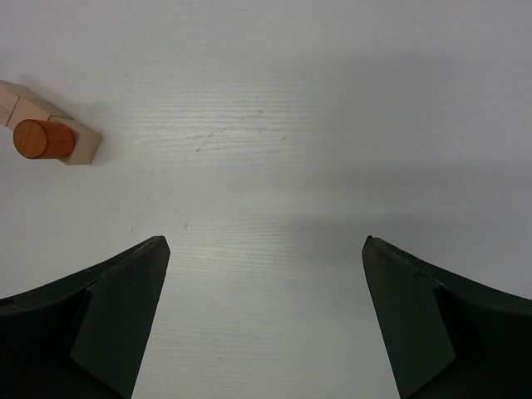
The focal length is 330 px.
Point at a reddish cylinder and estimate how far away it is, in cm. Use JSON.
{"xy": [44, 139], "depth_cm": 23.4}
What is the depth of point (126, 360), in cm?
10.8
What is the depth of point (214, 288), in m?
0.297
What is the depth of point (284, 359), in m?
0.299
